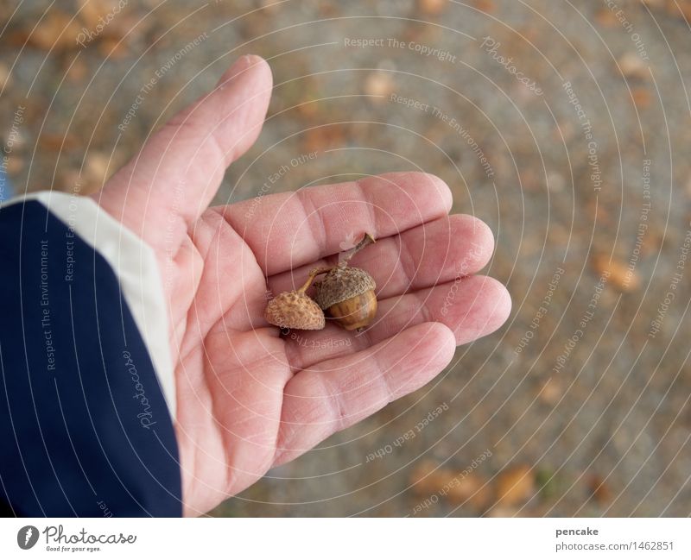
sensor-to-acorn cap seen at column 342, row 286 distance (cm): 33.3
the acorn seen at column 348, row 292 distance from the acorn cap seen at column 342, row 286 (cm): 0.3
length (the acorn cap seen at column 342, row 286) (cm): 2.0
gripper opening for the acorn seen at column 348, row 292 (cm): 1.9
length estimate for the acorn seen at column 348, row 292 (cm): 3.2
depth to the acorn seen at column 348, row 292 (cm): 33.2
